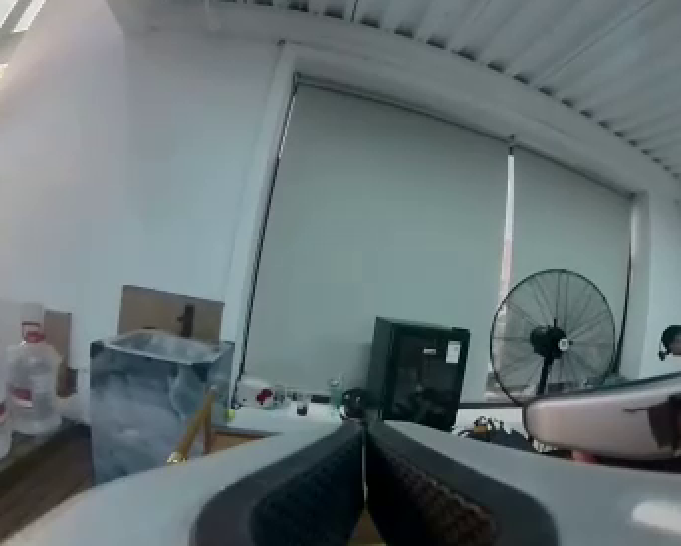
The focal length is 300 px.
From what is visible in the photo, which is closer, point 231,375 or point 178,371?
point 178,371

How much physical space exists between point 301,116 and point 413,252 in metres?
1.22

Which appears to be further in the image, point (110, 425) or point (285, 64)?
point (285, 64)

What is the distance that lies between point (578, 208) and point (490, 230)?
109.9 centimetres

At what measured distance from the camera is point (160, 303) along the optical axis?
1556 mm

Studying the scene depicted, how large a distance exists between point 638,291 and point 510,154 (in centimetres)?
206.1

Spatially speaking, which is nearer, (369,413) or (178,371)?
(178,371)

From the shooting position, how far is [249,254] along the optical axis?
1696mm

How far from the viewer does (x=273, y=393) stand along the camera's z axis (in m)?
1.68

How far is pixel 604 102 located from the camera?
1779 millimetres

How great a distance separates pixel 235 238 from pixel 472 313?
65.77 inches

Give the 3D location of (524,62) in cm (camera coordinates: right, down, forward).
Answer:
(134.9, -158.7, 173.8)

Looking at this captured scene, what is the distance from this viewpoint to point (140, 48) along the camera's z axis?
5.257 feet

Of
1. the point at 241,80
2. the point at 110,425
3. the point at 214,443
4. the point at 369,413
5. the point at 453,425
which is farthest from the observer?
the point at 241,80

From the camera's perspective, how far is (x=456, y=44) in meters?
1.75

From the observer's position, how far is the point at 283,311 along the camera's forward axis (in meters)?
1.87

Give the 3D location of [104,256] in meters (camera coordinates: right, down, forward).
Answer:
(-1.391, -0.100, 1.539)

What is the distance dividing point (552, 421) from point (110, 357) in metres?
1.39

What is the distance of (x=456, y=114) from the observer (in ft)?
6.83

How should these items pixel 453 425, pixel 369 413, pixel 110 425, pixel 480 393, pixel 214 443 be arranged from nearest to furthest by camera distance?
pixel 214 443 < pixel 110 425 < pixel 453 425 < pixel 369 413 < pixel 480 393

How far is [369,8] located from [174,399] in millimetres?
2461

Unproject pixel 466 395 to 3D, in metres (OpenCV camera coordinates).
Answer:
(0.925, 0.911, 2.012)

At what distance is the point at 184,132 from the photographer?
1.64 metres
